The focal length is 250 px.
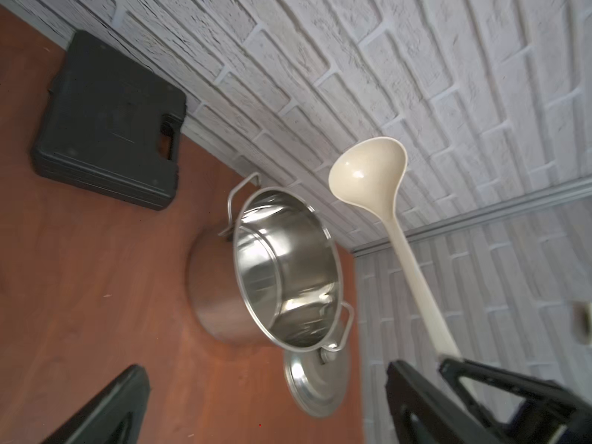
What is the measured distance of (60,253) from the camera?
313mm

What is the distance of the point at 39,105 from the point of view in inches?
13.34

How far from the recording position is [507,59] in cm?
45.4

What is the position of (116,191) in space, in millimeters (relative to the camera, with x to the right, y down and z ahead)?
(-283, -45, 364)

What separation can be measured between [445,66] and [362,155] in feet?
0.692

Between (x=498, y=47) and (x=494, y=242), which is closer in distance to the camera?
(x=498, y=47)

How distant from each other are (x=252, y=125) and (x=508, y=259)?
2.335ft

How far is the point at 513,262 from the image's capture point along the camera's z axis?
0.693 m

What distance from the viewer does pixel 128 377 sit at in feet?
0.251

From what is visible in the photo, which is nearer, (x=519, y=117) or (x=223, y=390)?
(x=223, y=390)

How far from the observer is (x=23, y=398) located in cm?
25.2

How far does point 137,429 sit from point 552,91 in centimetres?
70.2

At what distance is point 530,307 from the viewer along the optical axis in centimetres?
63.9

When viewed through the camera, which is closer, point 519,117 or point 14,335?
point 14,335

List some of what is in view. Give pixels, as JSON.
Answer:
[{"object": "spoon", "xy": [401, 245]}]

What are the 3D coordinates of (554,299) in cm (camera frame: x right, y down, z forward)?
(56.6, 16.0, 62.1)

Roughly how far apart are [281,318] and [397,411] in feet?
1.607

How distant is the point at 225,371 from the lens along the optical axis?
0.448 meters
